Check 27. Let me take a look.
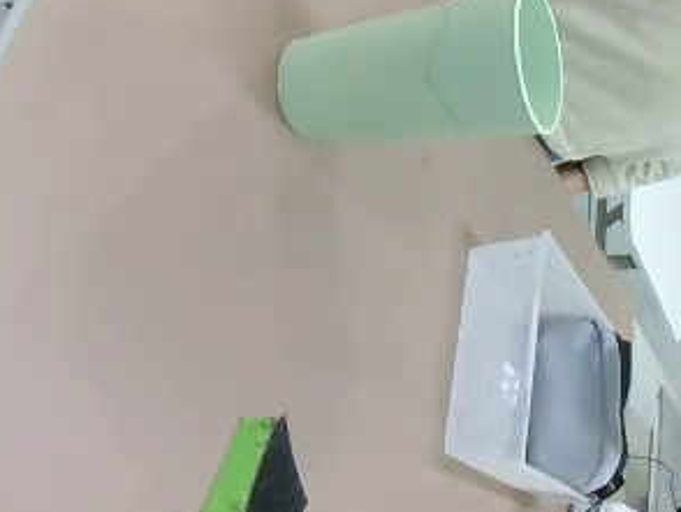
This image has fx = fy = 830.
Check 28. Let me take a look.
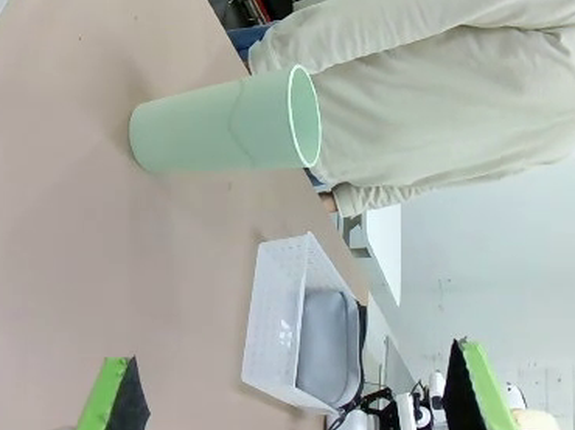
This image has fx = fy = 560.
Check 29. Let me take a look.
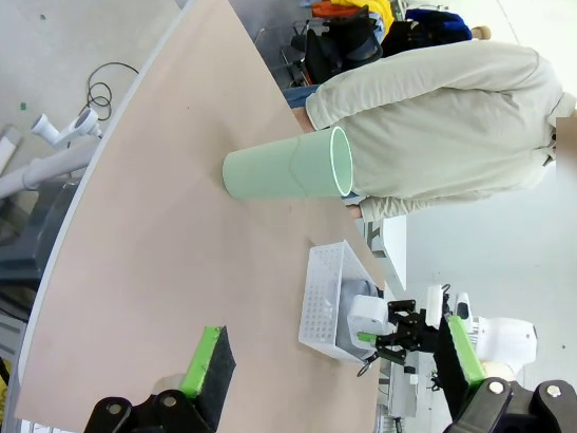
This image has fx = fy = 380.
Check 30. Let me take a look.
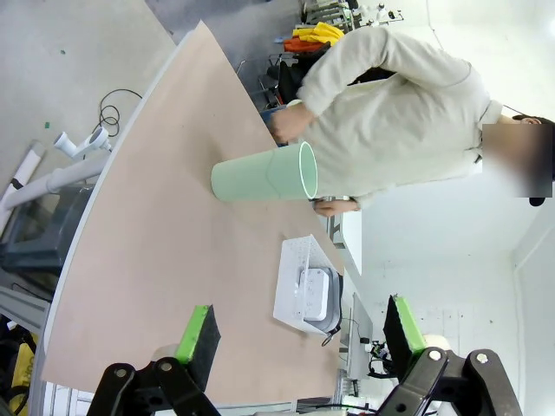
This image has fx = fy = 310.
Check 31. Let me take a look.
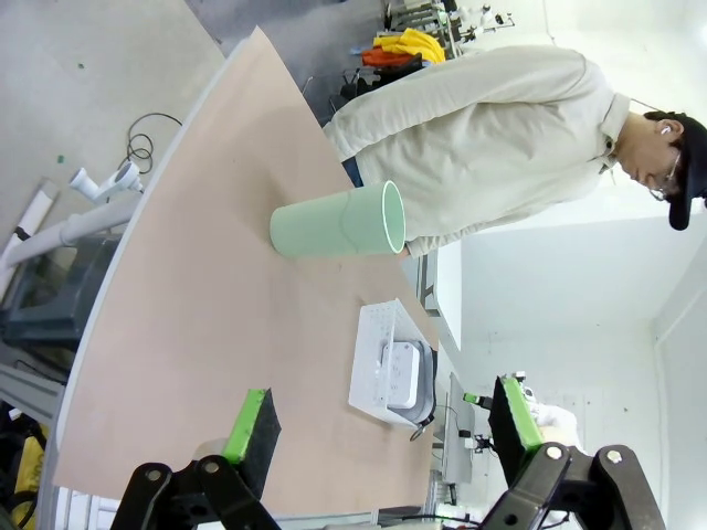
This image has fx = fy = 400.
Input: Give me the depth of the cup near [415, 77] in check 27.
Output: 450 mm.
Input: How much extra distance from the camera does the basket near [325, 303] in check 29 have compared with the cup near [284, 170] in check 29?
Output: by 225 mm
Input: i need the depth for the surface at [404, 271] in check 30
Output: The depth is 3472 mm.
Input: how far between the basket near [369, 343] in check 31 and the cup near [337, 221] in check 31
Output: I'd say 324 mm.
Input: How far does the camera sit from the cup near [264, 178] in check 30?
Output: It's about 457 mm away.
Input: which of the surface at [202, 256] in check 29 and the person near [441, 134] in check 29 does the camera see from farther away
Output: The more distant is the person near [441, 134] in check 29.
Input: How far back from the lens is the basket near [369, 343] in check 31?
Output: 721 mm or so.
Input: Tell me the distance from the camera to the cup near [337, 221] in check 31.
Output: That's 456 mm.
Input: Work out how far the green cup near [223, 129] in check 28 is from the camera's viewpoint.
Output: I'd estimate 453 mm.
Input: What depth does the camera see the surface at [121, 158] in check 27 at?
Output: It's about 397 mm away.
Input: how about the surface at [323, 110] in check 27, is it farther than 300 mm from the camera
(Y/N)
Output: Y
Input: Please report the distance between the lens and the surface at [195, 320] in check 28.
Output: Approximately 580 mm.
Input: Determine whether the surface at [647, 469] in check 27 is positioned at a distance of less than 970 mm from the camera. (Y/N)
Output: N
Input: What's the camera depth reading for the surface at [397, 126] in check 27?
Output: The camera is 482 mm from the surface at [397, 126] in check 27.
